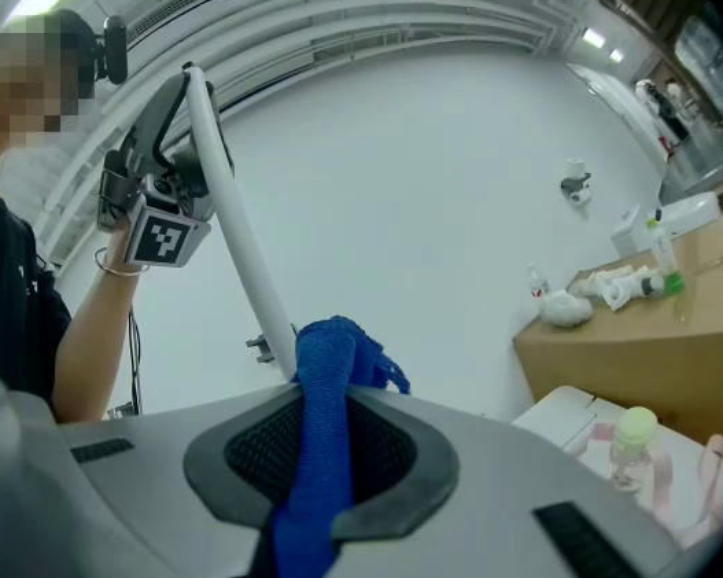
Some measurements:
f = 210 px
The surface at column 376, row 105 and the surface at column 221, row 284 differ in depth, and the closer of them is the surface at column 221, row 284.
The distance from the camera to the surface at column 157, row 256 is 132 mm.
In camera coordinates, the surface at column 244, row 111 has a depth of 1046 mm.
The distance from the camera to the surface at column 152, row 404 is 688 mm.
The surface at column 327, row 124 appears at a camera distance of 987 mm.
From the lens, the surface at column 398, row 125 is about 972 mm away.
